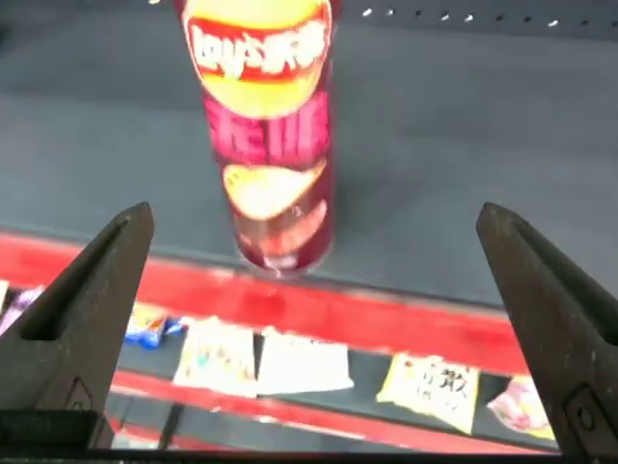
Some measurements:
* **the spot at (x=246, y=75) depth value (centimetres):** 15
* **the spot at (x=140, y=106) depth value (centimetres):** 35
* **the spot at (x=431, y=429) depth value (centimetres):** 61
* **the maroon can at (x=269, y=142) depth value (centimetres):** 17
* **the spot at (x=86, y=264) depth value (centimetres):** 9
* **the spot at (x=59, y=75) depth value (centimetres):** 38
